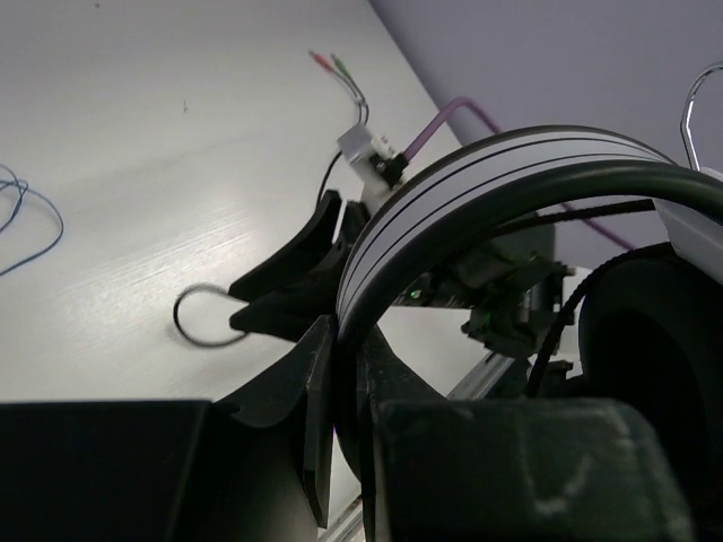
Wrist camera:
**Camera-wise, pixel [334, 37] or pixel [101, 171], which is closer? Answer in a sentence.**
Pixel [101, 171] is closer to the camera.

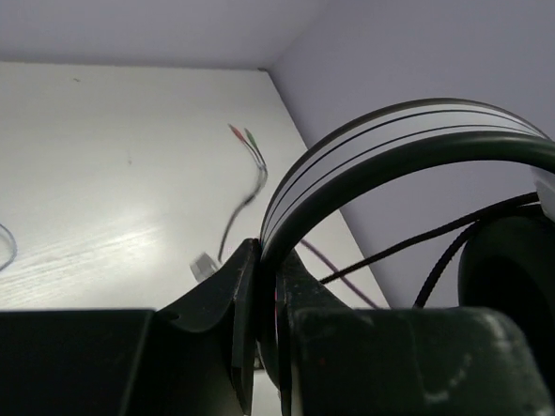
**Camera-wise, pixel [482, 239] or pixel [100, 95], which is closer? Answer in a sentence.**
Pixel [482, 239] is closer to the camera.

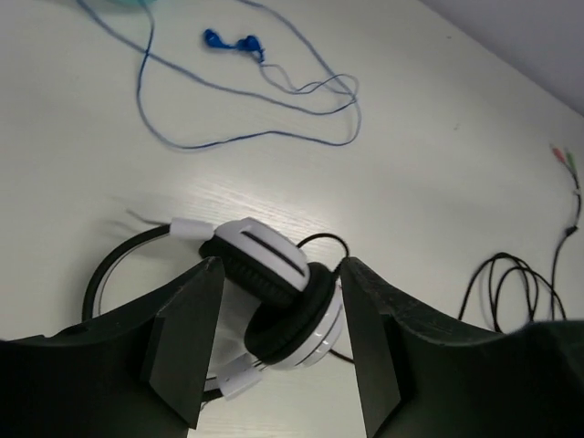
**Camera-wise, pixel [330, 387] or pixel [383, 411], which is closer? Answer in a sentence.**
Pixel [383, 411] is closer to the camera.

